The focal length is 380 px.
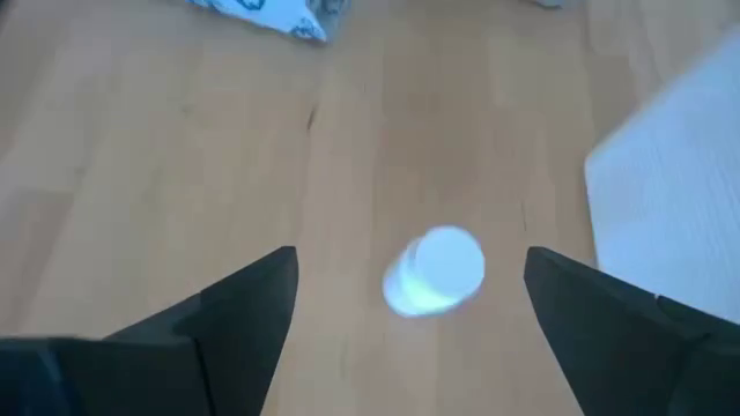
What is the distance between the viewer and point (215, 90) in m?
0.271

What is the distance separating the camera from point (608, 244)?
26.6 cm

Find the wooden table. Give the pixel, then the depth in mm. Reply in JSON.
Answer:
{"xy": [152, 173], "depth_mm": 240}

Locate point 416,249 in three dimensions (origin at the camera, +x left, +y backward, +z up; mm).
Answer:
(-23, -180, -19)

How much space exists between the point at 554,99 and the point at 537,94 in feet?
0.054

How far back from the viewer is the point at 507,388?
230 mm

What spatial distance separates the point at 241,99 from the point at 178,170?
2.68 inches

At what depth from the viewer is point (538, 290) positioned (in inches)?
3.93

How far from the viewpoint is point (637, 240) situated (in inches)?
9.49

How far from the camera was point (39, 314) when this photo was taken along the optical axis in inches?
7.89

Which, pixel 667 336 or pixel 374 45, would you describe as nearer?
pixel 667 336

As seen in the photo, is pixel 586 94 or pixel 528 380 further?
pixel 586 94

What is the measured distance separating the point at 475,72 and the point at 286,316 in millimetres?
288

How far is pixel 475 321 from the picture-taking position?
0.795ft

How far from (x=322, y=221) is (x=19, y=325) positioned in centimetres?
17.0

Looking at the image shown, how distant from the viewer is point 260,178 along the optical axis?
0.828ft

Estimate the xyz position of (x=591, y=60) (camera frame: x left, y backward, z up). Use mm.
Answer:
(-210, -354, 141)

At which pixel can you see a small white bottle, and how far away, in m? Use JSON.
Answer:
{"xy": [434, 272], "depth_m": 0.178}

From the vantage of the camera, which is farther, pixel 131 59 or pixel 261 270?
pixel 131 59
